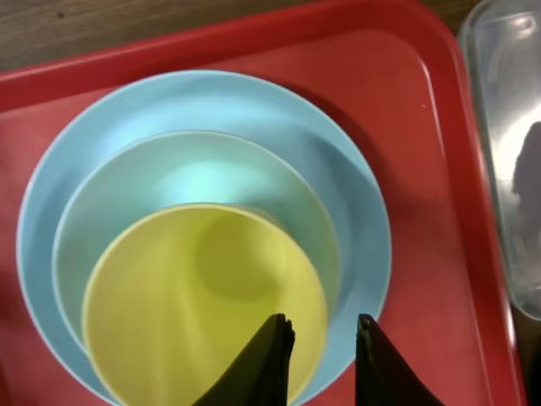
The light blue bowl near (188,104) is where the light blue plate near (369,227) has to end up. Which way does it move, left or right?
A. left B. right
A
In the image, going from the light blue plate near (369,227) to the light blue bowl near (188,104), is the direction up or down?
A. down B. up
B
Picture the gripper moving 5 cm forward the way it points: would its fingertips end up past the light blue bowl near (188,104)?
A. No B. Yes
A
